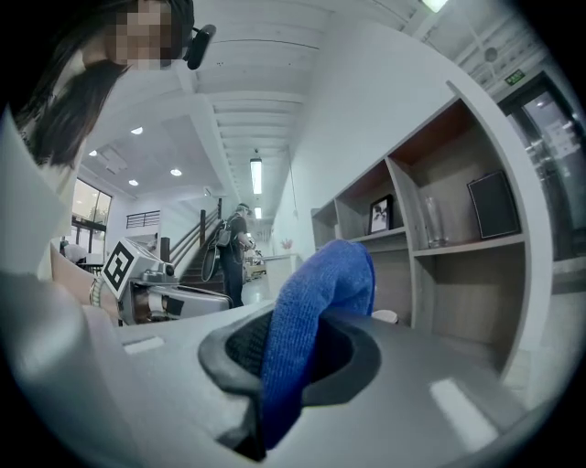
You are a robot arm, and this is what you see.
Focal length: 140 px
Depth reading at the cloth seen at (311, 321)? Round it.
Answer: 0.07 m
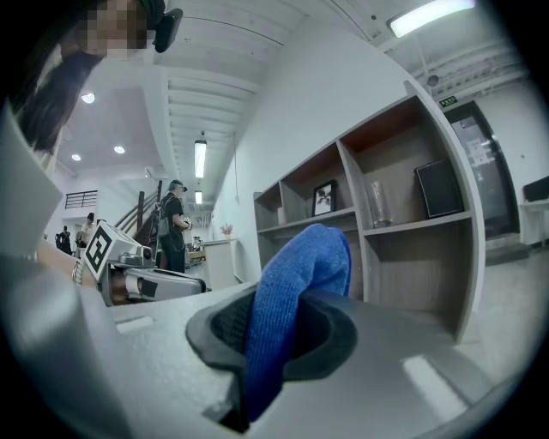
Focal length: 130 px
Depth reading at the spot at (238, 230)? Round it.
Answer: 1.81 m
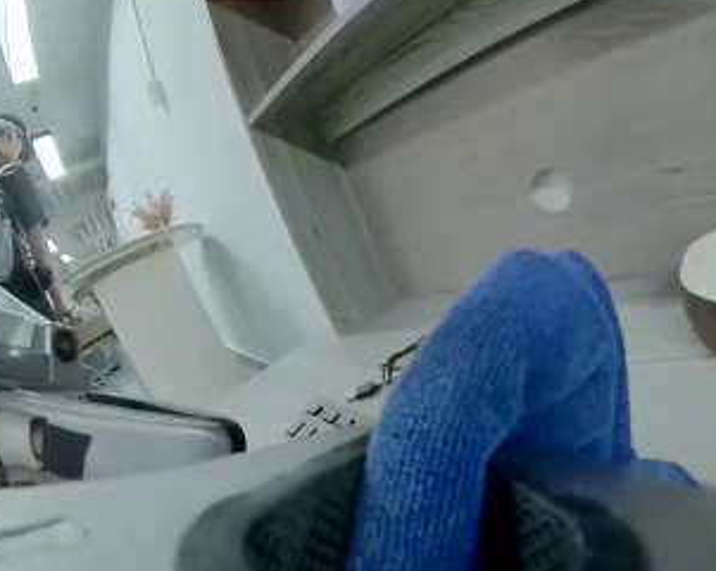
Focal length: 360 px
Depth reading at the blue cloth seen at (493, 355)? Round it.
Answer: 0.08 m
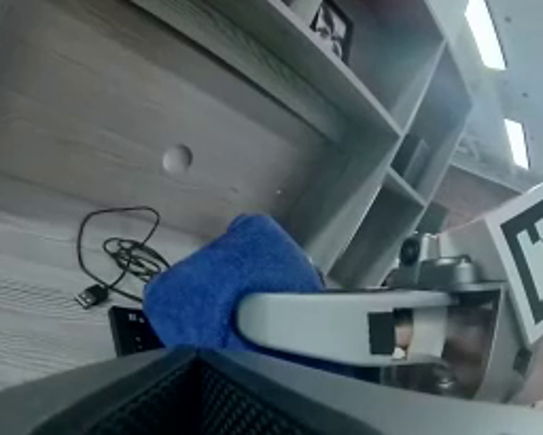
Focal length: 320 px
Depth reading at the spot at (480, 192)? Round it.
Answer: 5.06 m
